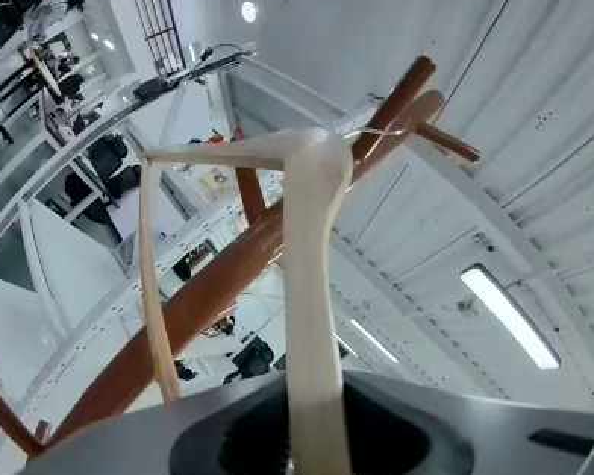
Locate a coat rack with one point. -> (218,289)
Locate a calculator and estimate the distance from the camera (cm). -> Not visible
